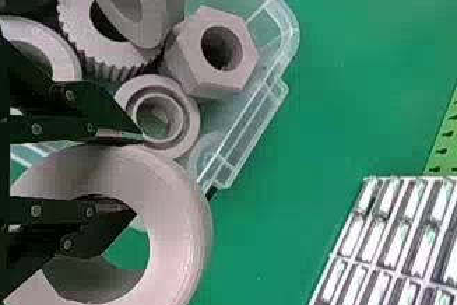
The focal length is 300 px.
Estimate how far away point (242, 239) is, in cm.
45.4
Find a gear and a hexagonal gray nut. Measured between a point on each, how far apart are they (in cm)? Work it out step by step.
Gear: pixel (113, 59), depth ≈ 31.8 cm
Hexagonal gray nut: pixel (210, 31), depth ≈ 34.0 cm
Difference in the image plane ≈ 10.6 cm
Depth difference = 34.0 - 31.8 = 2.2 cm
Straight-line distance = √(difference in the image plane² + depth difference²) = √(10.6² + 2.2²) = 10.8 cm
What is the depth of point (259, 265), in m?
0.466
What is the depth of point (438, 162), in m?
0.665
